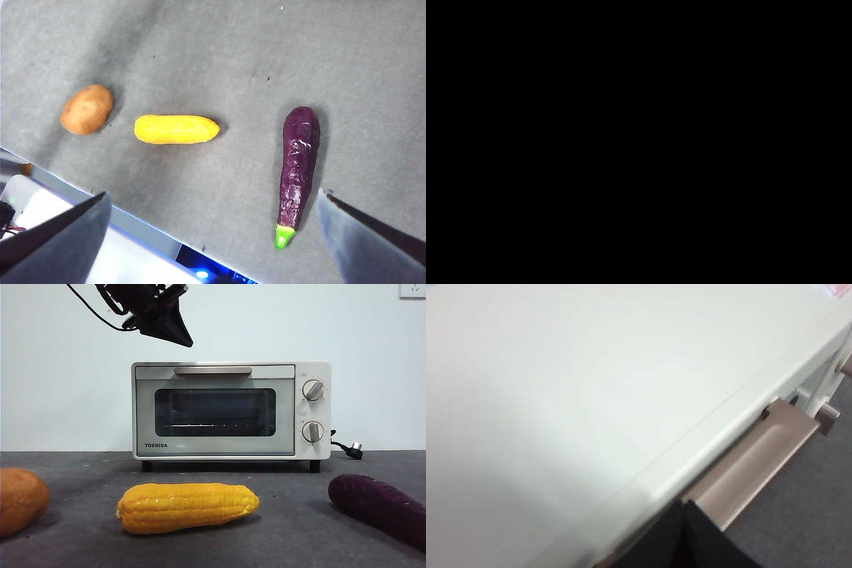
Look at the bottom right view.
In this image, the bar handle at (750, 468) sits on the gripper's right.
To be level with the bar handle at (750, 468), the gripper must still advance 0.073 metres.
